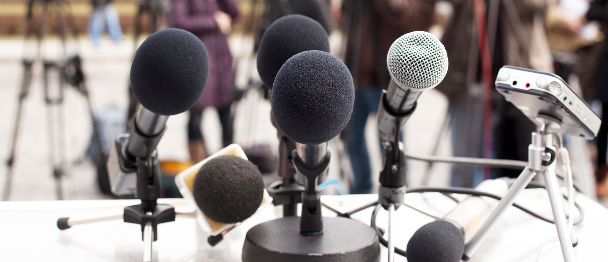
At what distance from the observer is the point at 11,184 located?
2.37 meters

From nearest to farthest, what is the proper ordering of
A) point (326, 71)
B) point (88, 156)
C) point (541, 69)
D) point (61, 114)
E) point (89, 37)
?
point (326, 71) < point (541, 69) < point (88, 156) < point (61, 114) < point (89, 37)

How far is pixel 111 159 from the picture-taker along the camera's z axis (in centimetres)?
68

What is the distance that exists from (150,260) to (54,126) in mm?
3461

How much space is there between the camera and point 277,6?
5.52 ft

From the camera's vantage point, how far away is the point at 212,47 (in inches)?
82.9

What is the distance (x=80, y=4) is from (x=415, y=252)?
7.99 meters

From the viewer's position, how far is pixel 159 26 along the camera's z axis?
178cm

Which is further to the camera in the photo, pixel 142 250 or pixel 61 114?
pixel 61 114

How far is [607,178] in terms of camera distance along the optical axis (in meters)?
2.48

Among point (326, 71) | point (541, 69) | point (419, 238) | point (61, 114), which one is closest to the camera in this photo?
point (326, 71)

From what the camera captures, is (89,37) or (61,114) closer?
(61,114)

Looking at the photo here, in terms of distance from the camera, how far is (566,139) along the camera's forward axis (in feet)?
7.88

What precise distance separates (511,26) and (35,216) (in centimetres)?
136

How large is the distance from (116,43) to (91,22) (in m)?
0.86

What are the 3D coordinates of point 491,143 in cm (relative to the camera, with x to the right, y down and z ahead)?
(62, 4, 168)

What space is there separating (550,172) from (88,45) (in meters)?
7.65

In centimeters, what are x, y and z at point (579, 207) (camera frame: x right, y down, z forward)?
(42, 12, 78)

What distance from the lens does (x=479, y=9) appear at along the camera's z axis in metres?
1.53

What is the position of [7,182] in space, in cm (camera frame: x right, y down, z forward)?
(-113, 20, 193)

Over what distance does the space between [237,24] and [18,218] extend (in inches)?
279

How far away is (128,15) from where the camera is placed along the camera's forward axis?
7.59 meters
